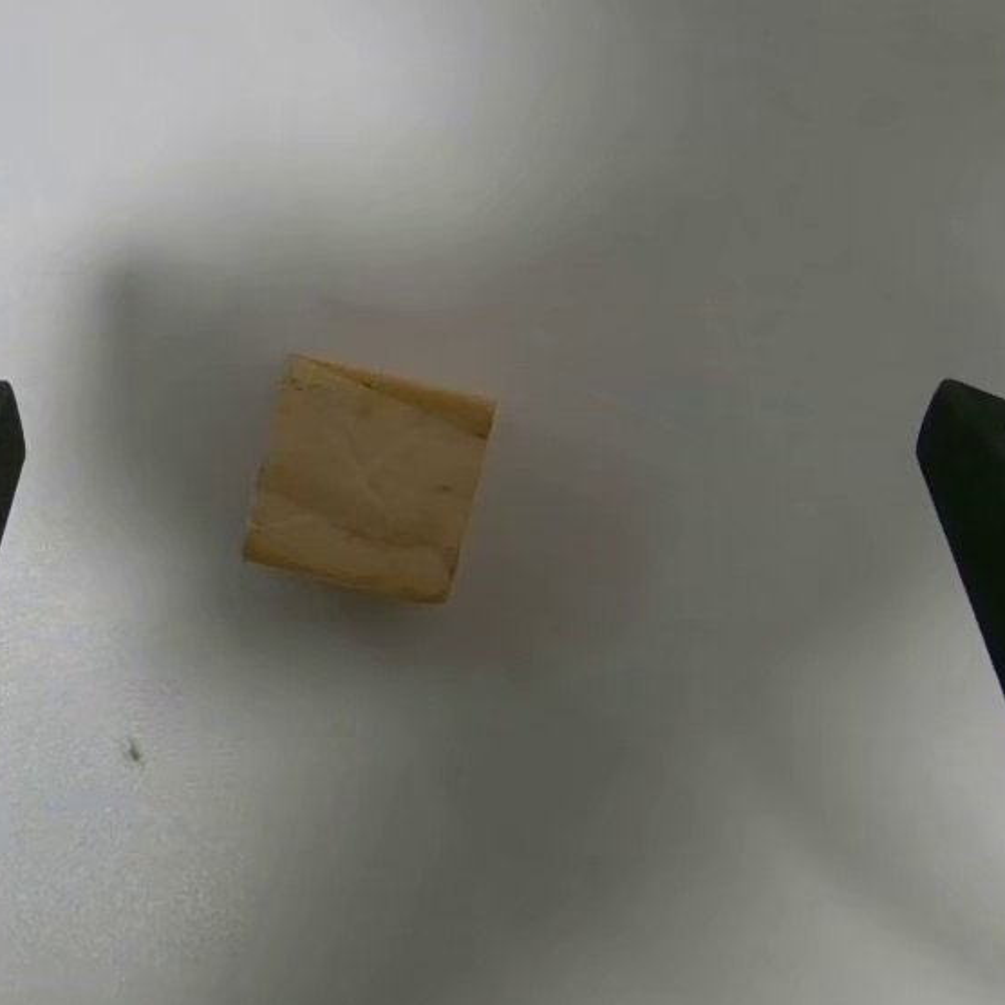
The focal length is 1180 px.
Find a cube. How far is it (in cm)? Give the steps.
Location: (371, 476)
Edges: (264, 457), (473, 506)
Apparent span = sqrt((473 - 264)^2 + (506 - 457)^2) = 215 px
Physical span ≈ 2.5 cm
Depth = focal length * physical span / apparent span = 1180 * 2.5 / 215 = 13.7 cm
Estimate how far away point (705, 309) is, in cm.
16.3
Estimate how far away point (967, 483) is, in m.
0.105
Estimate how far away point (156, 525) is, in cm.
16.5
